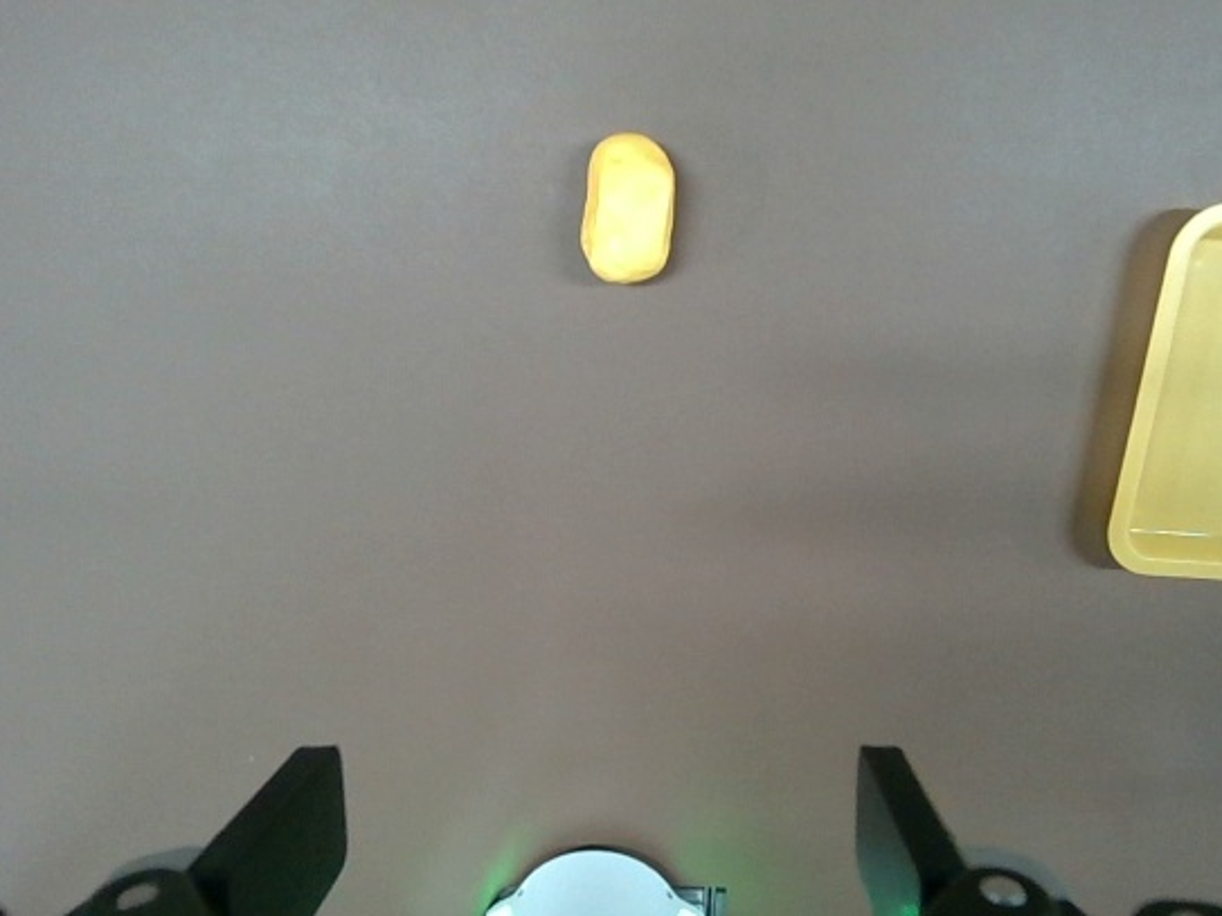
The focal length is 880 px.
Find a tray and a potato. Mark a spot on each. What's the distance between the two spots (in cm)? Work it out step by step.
Tray: pixel (1146, 424), depth ≈ 60.8 cm
Potato: pixel (631, 208), depth ≈ 53.7 cm
Difference across the image ≈ 38.2 cm
Depth difference = 60.8 - 53.7 = 7.1 cm
Straight-line distance = sqrt(difference across the image^2 + depth difference^2) = sqrt(38.2^2 + 7.1^2) = 38.9 cm
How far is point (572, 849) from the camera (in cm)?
72.0
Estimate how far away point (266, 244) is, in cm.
59.5
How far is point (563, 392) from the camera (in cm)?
62.1
